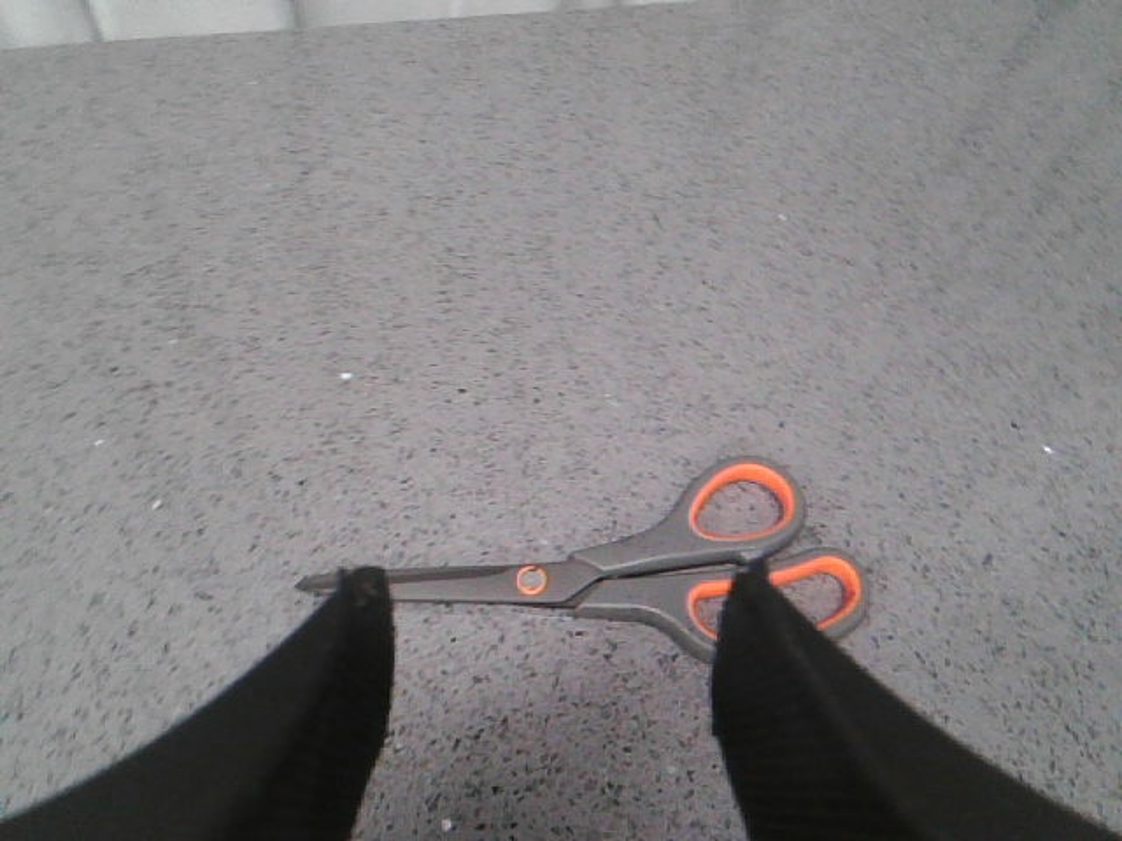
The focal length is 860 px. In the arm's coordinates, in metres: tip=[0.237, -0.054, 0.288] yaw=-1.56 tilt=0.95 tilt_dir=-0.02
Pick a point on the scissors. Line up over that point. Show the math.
Scissors: at (605, 572)
Spot straight below the gripper: (507, 823)
Gap right in the picture ≈ 0.030 m
Gap up in the picture ≈ 0.081 m
Picture right, in the arm's axes = (cos(yaw), sin(yaw)) = (cos(-1.56), sin(-1.56)) = (0.011, -1.000)
Picture up, in the arm's axes = (-sin(yaw), cos(yaw)) = (1.000, 0.011)
Move = gap right · picture right + gap up · picture up = 0.030 · (0.011, -1.000) + 0.081 · (1.000, 0.011) = (0.081, -0.029) m
New position = tip + move = (0.237, -0.054) + (0.081, -0.029) = (0.318, -0.083) m
Length of the move = √(0.081² + (-0.029)²) = 0.086 m
Lined up before the move (within 0.02 m)? 0.086 ≥ 0.02, so no
